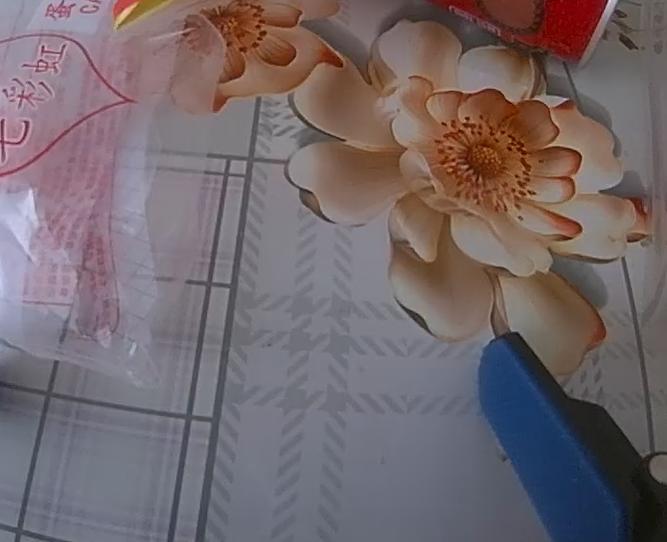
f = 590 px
If I'm looking through this camera, how far away is the spot at <549, 31>? No need to be exact. Answer: 15 centimetres
Is the spot at <333, 235> more than 20 centimetres from where the picture was taken? Write 1 for yes and 0 for no. Answer: 0
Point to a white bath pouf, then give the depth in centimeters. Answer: I don't see the white bath pouf anywhere in the frame.
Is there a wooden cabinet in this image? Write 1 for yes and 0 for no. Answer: 0
hey which is further back, the spot at <367, 136> or the flowered table at pixel <277, 496> Answer: the spot at <367, 136>
